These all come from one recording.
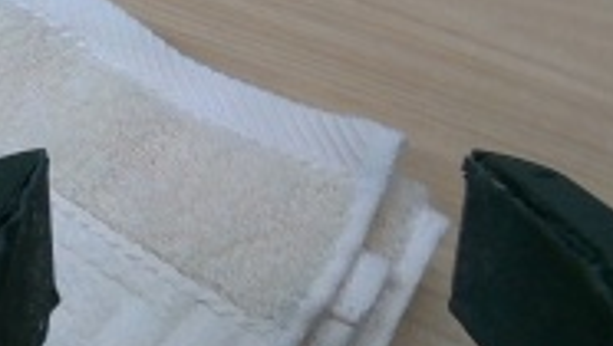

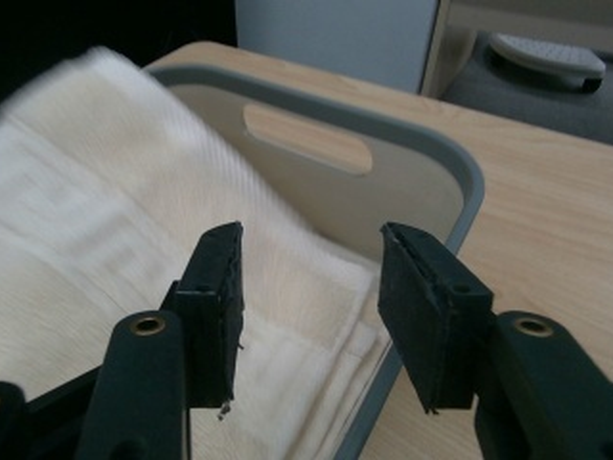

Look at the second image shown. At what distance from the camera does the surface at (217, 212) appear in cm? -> 24.4 centimetres
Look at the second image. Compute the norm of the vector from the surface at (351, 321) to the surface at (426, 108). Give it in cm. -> 23.7 centimetres
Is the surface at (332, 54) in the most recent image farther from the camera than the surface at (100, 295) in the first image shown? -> yes
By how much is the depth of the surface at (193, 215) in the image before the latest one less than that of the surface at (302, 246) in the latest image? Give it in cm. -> 10.7 centimetres
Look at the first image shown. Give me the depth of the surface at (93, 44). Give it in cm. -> 16.9 centimetres
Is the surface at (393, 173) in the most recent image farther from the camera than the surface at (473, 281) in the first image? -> yes
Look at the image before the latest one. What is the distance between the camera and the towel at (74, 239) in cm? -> 14.0 centimetres
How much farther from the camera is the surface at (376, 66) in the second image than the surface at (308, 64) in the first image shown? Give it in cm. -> 111.7 centimetres
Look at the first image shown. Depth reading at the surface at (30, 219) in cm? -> 8.3 centimetres
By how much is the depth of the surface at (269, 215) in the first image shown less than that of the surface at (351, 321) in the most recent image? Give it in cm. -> 7.0 centimetres
